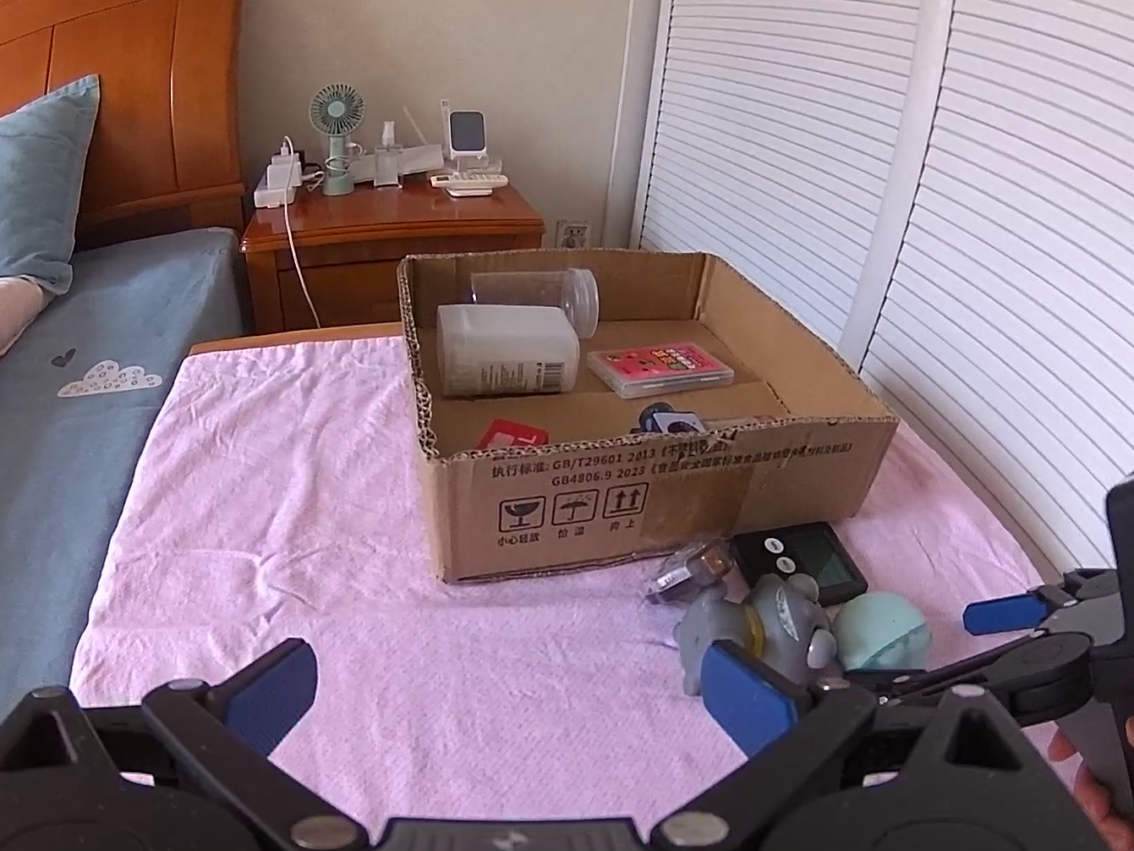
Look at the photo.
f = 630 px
What's the 3D distance the wooden nightstand at x=354, y=239 to the cardboard box at x=603, y=491 in cm? Leave out the unit.
76.6
Before I go further, how long is the white jar at x=490, y=347 in cm? Leave out the unit.
8.5
Please report the distance between the lens and the wooden nightstand at x=354, y=239. Give it in cm. Leave out the unit.
87.7
